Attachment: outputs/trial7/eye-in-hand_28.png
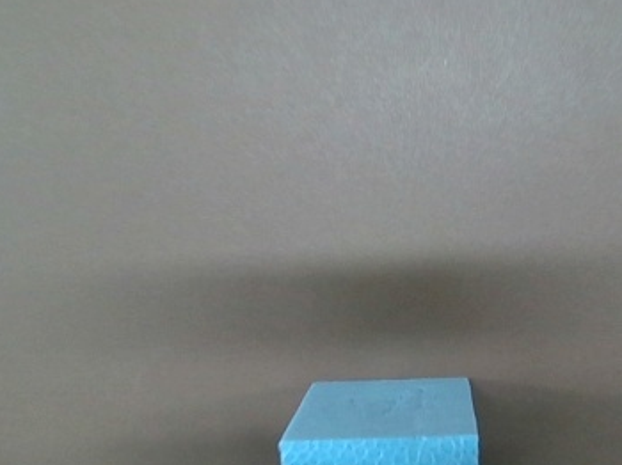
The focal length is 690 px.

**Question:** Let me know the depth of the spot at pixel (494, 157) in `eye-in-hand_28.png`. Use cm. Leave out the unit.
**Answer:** 24.4

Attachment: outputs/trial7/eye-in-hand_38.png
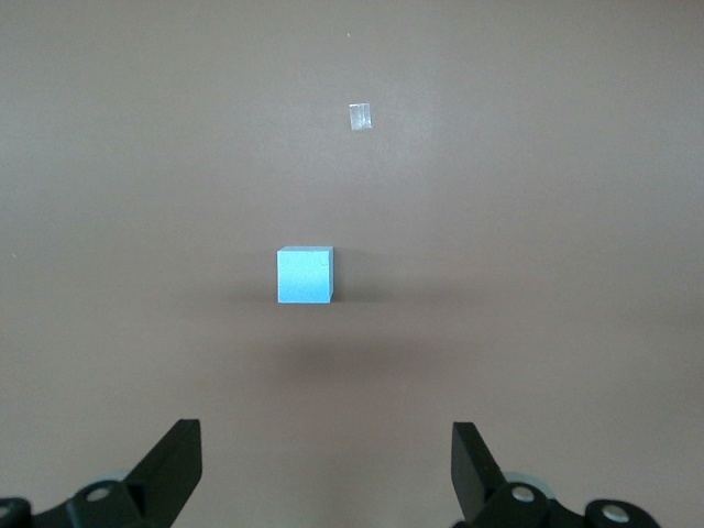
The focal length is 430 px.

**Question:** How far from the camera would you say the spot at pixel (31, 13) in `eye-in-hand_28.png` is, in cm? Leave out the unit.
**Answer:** 26.5

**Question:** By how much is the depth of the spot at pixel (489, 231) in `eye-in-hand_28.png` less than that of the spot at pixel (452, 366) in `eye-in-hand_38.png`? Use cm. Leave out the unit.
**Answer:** 31.4

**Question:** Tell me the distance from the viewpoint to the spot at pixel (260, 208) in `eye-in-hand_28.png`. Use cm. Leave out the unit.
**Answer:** 26.0

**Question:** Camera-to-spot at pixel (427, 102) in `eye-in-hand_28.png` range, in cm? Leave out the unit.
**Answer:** 24.6

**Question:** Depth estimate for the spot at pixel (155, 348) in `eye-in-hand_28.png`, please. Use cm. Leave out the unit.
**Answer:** 27.3

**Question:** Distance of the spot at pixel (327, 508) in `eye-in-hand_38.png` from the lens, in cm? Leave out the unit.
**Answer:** 60.2

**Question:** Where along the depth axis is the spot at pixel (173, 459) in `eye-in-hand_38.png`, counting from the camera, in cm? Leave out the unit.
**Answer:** 12.7

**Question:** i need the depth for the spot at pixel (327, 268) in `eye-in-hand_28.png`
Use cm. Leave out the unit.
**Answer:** 25.8

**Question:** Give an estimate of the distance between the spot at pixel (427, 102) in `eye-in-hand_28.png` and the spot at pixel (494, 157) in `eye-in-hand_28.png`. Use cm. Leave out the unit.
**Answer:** 3.1

